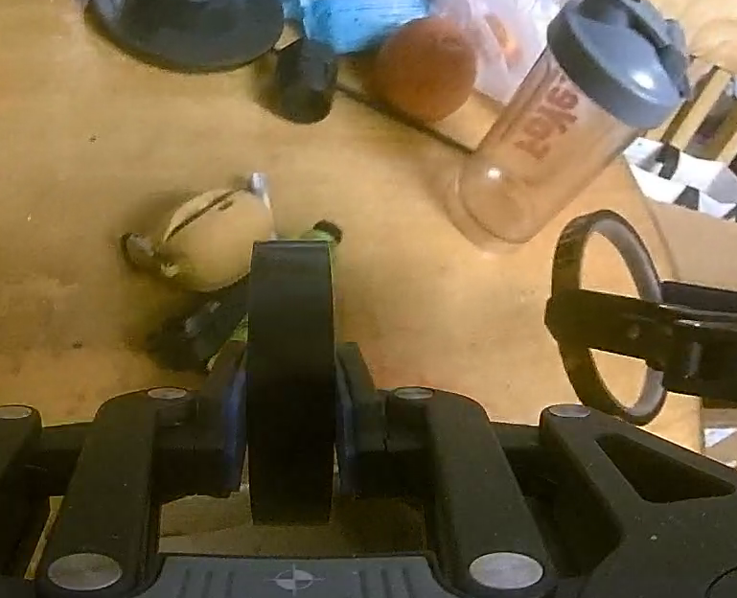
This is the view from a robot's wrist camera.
Q: How far does point <29, 356> lie from the point of view of this shot, in cm? Number only.
A: 33
Q: Check whether the camera can see a tape roll. Yes or no?
A: yes
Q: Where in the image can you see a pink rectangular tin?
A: not in the image
